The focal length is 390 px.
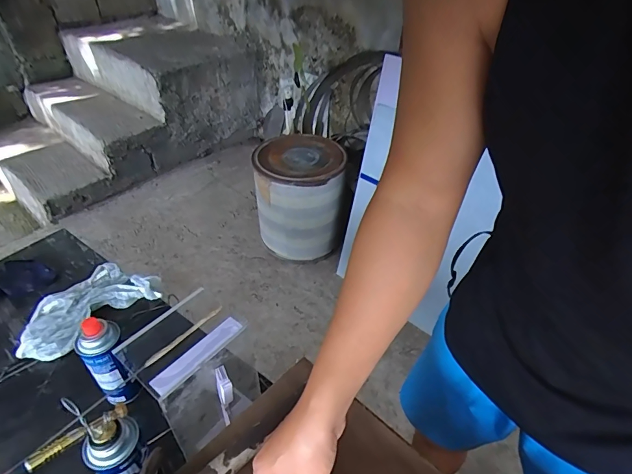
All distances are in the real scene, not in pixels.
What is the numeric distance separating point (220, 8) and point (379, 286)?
105.48 inches

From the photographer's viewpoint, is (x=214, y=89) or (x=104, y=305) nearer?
(x=104, y=305)

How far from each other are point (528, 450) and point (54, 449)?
0.614m

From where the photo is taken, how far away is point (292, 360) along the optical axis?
56.39 inches

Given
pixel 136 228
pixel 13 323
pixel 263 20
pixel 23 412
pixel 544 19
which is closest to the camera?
pixel 544 19

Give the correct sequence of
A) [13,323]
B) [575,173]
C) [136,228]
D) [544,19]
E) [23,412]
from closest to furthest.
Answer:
[544,19] → [575,173] → [23,412] → [13,323] → [136,228]

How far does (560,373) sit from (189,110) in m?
2.297

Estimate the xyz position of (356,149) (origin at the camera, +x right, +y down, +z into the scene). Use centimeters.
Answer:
(22.6, -48.9, 217.1)

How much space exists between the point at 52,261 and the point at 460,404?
38.30 inches

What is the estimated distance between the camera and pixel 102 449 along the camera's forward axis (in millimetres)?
491

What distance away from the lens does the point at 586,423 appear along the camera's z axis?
454 millimetres

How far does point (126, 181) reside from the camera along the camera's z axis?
7.010 feet

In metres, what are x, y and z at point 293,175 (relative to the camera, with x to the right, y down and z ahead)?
(-0.090, -0.248, 1.576)

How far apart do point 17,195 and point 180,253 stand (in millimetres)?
1141

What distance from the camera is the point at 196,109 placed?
2.331 m

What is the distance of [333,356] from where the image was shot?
393 millimetres

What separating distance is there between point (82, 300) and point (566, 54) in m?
0.922

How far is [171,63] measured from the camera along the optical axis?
216.5cm

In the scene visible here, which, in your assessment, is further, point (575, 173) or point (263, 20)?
point (263, 20)

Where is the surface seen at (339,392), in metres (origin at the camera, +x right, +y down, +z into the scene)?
(0.023, 0.154, 0.387)

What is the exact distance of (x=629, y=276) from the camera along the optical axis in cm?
26.7

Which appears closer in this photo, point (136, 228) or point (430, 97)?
point (430, 97)

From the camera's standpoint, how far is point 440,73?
295mm
